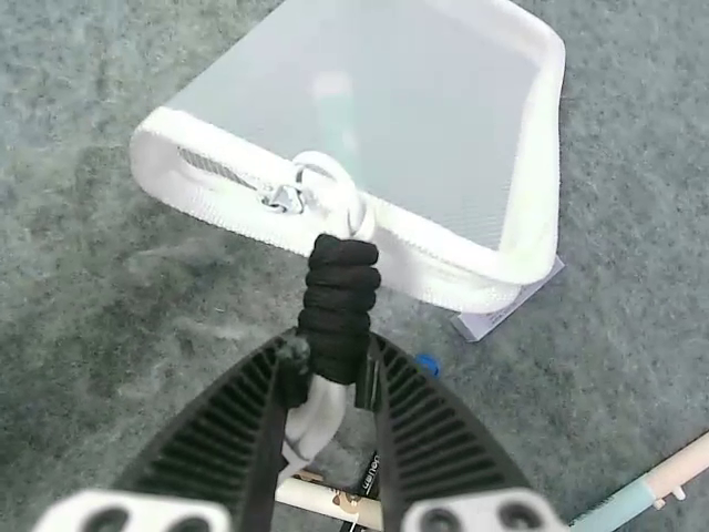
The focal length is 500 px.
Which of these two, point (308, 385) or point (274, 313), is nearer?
point (308, 385)

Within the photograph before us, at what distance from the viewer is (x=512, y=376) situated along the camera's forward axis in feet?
0.809

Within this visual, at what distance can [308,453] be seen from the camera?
0.130m

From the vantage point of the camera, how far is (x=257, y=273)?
0.245 metres

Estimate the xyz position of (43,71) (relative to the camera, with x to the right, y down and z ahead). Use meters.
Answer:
(-0.164, -0.100, 0.256)

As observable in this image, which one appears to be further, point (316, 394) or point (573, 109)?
point (573, 109)

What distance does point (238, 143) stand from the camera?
14.9 centimetres

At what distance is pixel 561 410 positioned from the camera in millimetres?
246

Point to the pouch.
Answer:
(388,100)

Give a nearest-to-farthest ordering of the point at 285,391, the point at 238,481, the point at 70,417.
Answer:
the point at 238,481 → the point at 285,391 → the point at 70,417

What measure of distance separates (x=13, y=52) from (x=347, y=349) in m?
0.257

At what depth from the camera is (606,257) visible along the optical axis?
0.870ft

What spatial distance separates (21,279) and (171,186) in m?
0.125

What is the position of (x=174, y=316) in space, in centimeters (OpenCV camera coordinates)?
(-9.0, 2.4, 23.7)

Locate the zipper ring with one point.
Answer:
[322, 178]

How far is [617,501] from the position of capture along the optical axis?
23.5 cm

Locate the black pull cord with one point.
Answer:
[338,293]

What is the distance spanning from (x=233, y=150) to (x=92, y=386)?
0.146 metres

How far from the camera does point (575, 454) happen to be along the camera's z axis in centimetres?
24.2

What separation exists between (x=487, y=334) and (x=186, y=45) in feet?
0.715
